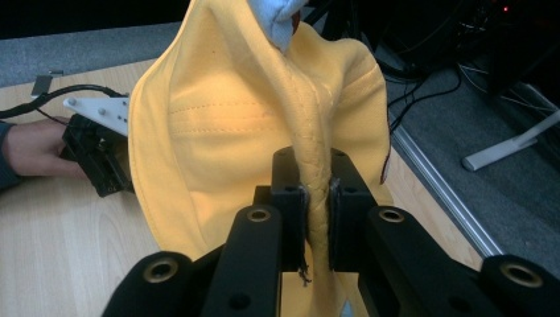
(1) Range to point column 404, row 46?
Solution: about 137 centimeters
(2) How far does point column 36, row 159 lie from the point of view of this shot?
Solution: about 34 centimeters
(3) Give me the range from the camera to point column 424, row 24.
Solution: about 125 centimeters
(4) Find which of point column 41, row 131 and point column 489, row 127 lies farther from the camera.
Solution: point column 489, row 127
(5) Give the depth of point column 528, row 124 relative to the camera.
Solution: about 154 centimeters
